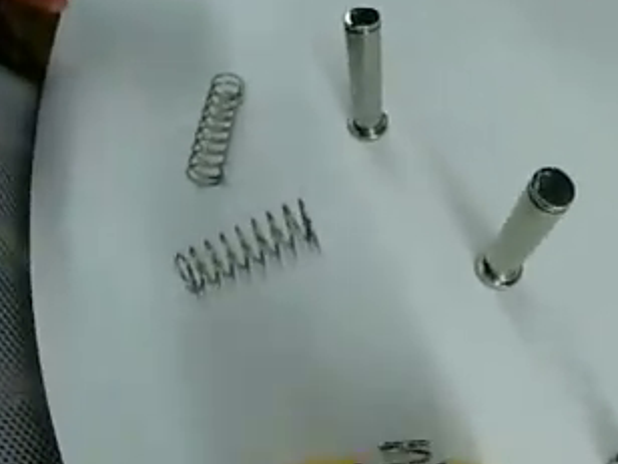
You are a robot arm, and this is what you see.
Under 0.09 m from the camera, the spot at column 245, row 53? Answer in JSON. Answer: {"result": false}
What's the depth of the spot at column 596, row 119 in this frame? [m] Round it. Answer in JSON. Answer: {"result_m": 0.16}
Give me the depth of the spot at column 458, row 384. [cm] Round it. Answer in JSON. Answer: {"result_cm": 12}
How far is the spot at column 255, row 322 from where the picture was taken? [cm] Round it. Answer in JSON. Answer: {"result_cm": 14}
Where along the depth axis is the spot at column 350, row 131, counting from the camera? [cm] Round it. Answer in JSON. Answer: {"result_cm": 17}
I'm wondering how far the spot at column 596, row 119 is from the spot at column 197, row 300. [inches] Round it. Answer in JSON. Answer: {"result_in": 7}
